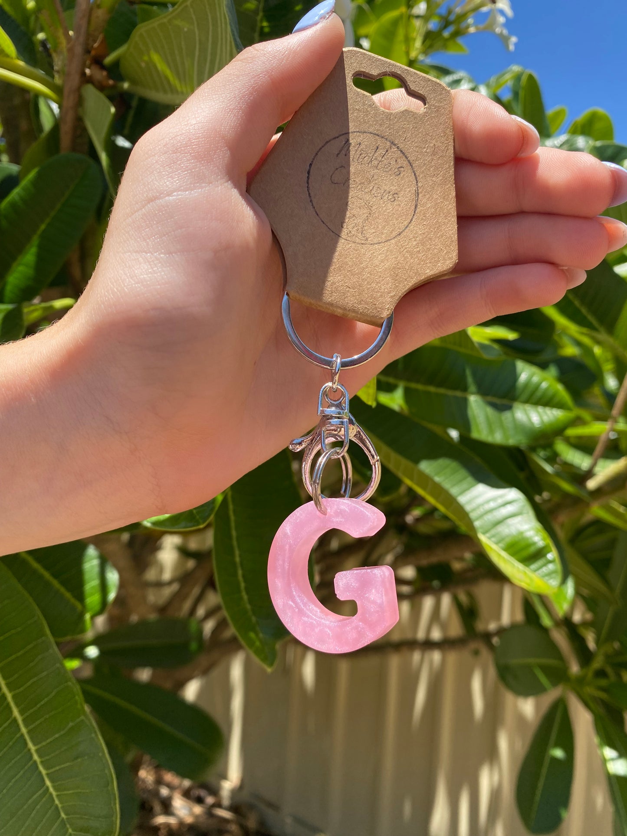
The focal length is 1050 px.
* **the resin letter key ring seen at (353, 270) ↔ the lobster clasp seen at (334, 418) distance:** 4cm
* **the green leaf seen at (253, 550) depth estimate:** 38cm
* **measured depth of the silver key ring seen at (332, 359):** 29cm
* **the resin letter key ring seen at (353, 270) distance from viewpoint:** 29cm
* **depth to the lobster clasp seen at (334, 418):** 29cm
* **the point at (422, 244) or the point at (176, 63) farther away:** The point at (176, 63)
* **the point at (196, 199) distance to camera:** 28cm
